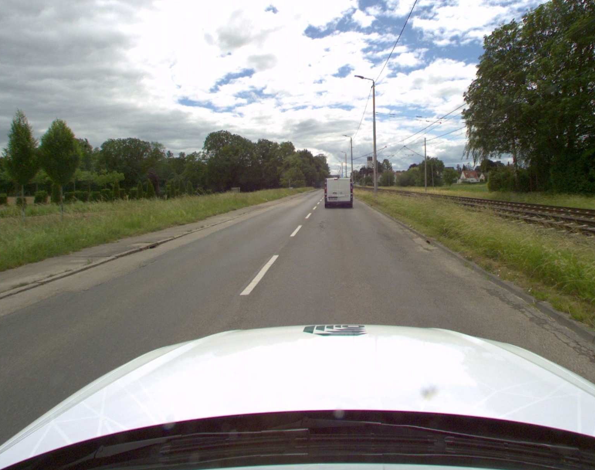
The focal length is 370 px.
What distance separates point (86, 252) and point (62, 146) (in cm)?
1380

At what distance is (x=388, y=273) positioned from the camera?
21.4 feet

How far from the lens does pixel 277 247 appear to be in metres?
9.35

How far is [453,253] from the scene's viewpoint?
772 cm

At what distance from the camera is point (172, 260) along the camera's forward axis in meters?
8.54

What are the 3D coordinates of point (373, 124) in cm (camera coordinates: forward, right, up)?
(2553, 548, 775)

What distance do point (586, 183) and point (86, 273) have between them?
33323mm

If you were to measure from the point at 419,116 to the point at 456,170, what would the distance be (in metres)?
56.7

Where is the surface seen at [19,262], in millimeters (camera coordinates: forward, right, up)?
(8352, -5645, -498)

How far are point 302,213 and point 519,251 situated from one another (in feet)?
49.0

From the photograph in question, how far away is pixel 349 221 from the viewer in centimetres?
1556

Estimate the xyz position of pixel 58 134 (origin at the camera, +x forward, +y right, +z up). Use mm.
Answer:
(20229, -12439, 5270)

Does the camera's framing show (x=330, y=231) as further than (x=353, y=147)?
No

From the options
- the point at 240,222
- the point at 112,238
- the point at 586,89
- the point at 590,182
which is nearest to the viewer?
the point at 112,238

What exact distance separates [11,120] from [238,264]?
18067 mm

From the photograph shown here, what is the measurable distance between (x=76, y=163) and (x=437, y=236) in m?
19.7

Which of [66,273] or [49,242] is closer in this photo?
[66,273]

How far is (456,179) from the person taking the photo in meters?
76.3

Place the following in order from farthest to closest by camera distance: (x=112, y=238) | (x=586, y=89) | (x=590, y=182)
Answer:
(x=590, y=182), (x=586, y=89), (x=112, y=238)

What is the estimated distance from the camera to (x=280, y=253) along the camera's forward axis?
8.53 meters

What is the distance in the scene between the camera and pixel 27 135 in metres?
19.4

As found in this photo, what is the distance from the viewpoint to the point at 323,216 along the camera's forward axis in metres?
17.7

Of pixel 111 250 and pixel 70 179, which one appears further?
pixel 70 179
